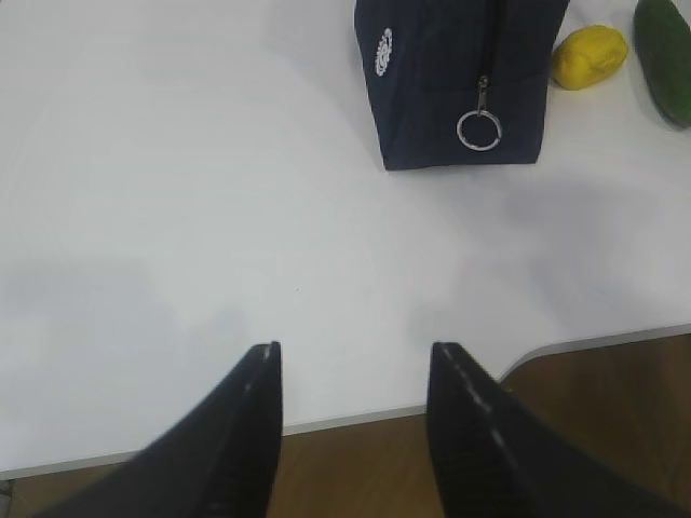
**The spot at column 651, row 469 further away than the spot at column 259, row 480?**
yes

**The spot at column 348, row 104 further away than the spot at column 439, row 226?**
yes

**The spot at column 330, row 502 further away than the spot at column 625, row 216?**
no

**Find the distance between the spot at column 624, row 498 and the camera.**
approximately 6.4 cm

**How far is the spot at column 625, row 216 to the spot at column 651, row 469?**
approximately 17.1 cm

**Tell me how far it is between the spot at column 259, row 480 and the spot at column 439, row 226.**
approximately 29.8 cm

